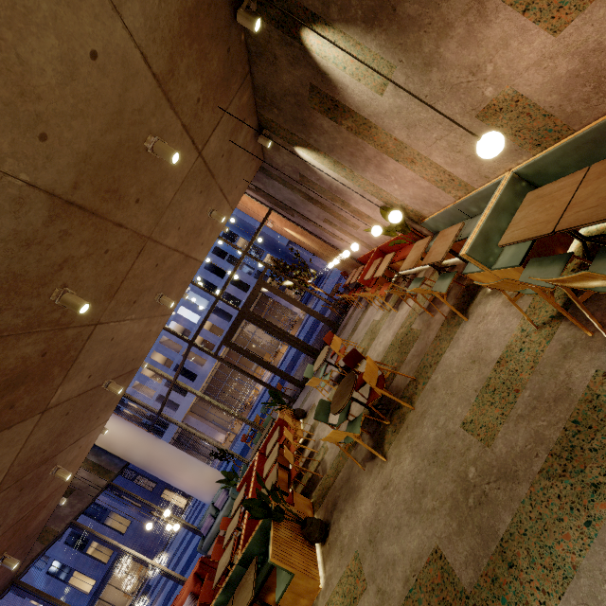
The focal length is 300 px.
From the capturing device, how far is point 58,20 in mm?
2016

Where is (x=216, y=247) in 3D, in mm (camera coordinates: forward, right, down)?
(60688, -17353, -11094)

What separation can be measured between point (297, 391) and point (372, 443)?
7876 mm

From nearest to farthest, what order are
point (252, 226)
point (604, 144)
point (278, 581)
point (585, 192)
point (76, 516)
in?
point (585, 192), point (604, 144), point (278, 581), point (76, 516), point (252, 226)

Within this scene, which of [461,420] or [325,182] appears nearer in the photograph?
[461,420]

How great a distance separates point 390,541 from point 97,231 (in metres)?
4.80

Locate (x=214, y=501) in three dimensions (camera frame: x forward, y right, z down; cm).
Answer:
(1128, -330, 739)

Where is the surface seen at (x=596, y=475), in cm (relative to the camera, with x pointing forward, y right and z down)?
(201, 194, 115)

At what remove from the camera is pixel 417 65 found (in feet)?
10.3

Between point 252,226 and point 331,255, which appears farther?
point 252,226

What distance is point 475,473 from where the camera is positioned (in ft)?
9.31

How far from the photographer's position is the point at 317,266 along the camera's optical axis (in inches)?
1470

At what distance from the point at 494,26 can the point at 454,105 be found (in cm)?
87

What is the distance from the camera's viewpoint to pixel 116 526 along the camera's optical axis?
42.5 metres

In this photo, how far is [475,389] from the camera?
11.2 feet

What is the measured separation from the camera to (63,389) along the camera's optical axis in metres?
4.70

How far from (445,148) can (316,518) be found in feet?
18.6

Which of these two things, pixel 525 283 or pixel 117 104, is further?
pixel 117 104

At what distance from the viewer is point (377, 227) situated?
536 centimetres

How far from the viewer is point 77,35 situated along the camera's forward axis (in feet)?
7.12

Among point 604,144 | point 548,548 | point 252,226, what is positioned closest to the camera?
point 548,548

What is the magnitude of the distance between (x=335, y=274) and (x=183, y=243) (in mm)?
22453

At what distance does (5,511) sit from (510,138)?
9.21 meters
